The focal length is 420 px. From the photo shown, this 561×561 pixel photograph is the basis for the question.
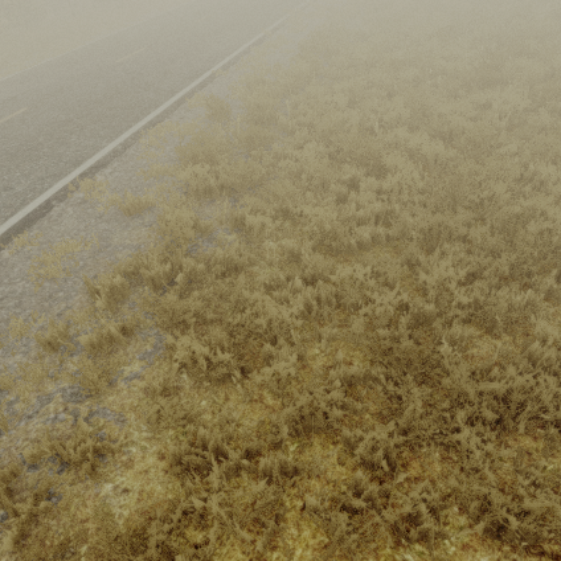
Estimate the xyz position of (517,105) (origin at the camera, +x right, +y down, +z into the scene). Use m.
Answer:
(4.90, -3.63, 8.65)

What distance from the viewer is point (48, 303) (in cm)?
545

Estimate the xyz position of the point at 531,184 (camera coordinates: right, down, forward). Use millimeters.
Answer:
(3840, -1479, 6469)

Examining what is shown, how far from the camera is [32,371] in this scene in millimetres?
4430

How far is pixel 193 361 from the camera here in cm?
468

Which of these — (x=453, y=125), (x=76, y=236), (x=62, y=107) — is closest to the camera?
(x=76, y=236)

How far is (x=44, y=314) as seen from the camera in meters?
5.18

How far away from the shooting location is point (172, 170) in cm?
801

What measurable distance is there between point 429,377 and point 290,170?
4.45 m

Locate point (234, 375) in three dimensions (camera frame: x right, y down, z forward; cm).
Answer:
(-46, 95, 432)

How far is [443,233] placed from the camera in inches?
219

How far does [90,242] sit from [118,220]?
2.16 ft

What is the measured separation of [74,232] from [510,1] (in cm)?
1789

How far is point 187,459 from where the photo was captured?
12.1ft

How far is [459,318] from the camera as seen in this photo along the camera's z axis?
15.0 feet

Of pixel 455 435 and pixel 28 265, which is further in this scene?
pixel 28 265

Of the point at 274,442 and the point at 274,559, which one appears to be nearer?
the point at 274,559

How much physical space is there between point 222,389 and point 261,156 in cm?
493

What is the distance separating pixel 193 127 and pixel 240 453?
773 cm

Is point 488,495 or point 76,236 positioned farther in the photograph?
point 76,236

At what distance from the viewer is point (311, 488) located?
3.68 m

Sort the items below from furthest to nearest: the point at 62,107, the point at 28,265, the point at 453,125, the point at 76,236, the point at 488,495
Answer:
the point at 62,107 > the point at 453,125 > the point at 76,236 > the point at 28,265 > the point at 488,495

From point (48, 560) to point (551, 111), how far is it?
10.5m
